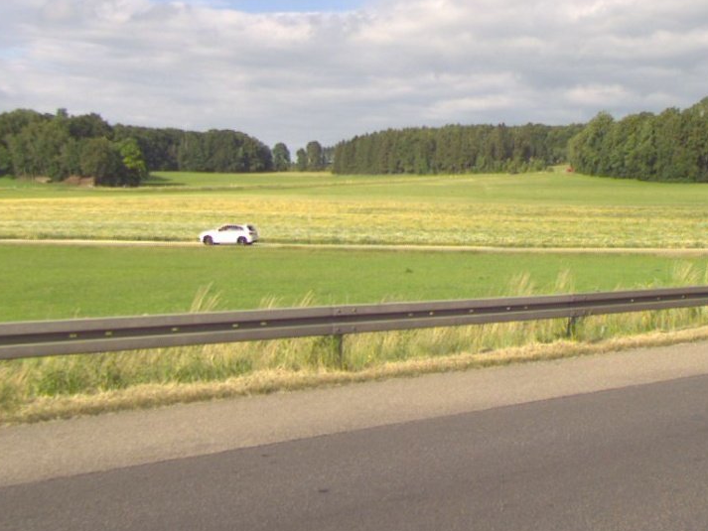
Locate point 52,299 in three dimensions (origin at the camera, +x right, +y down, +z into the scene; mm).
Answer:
(-11622, 1226, 38910)

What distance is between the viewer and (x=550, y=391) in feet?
30.8

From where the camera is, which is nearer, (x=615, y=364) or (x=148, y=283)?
(x=615, y=364)

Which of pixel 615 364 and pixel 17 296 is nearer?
pixel 615 364

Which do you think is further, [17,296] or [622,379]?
[17,296]

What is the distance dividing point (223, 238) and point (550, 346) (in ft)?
217

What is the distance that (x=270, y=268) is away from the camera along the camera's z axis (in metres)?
56.4

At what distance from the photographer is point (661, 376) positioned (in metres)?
10.4

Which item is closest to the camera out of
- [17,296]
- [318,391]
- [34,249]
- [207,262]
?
[318,391]

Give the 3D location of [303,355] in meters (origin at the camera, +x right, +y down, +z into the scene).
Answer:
(-0.54, 0.94, 10.71)

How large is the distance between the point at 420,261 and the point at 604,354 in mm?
50378

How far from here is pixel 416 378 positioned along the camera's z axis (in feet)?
33.9

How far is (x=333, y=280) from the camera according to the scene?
47543 millimetres

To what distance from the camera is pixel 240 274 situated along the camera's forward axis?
51.9 metres

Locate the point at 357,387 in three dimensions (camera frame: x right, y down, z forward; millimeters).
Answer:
(50, 1147, 9687)

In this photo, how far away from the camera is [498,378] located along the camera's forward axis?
10217 mm

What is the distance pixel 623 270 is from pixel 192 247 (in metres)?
34.8

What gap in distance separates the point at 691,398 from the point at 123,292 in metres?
34.9

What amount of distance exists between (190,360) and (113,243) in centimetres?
6697

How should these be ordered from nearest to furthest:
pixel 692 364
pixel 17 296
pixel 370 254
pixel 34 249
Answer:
1. pixel 692 364
2. pixel 17 296
3. pixel 370 254
4. pixel 34 249

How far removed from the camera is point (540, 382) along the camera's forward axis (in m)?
10.0

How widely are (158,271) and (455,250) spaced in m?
25.0

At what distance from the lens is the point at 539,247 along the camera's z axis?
70.7m
